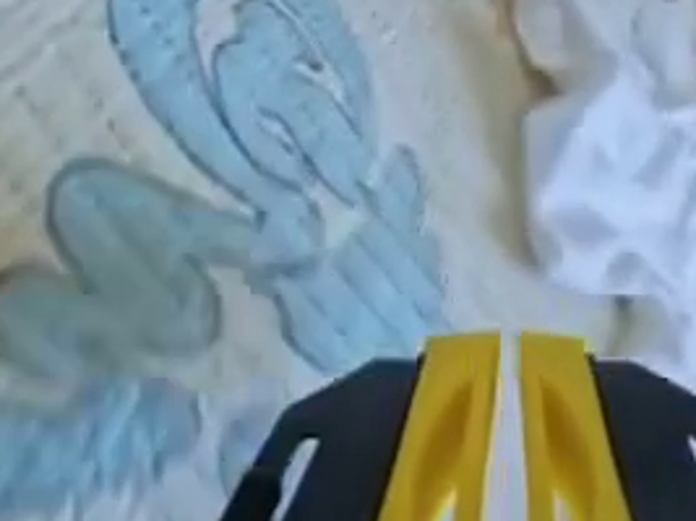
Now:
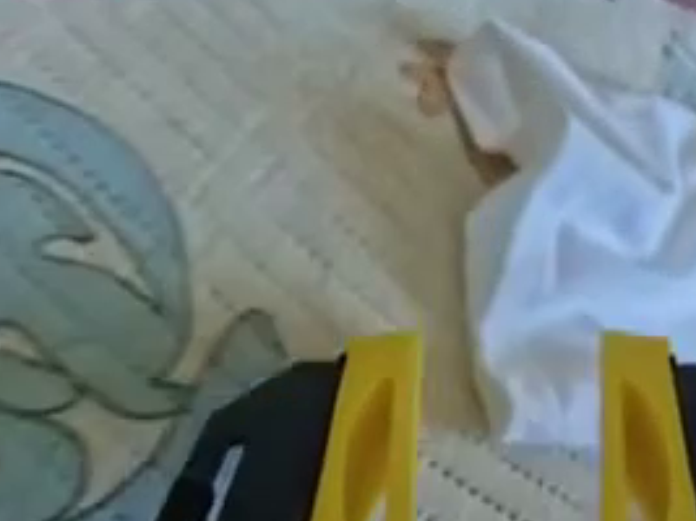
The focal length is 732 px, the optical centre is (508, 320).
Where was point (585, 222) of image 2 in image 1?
[607, 141]
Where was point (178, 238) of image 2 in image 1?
[369, 85]
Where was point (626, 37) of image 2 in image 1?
[612, 5]
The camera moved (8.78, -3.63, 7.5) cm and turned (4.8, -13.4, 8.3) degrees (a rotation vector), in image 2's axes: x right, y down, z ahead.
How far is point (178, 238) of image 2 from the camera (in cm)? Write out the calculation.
Match in image 1: (369, 85)
Lens distortion: too large to triangulate
Estimated depth ≈ 18.2 cm
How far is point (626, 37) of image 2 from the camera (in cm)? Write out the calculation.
Match in image 1: (612, 5)
Lens distortion: too large to triangulate
Estimated depth ≈ 41.0 cm
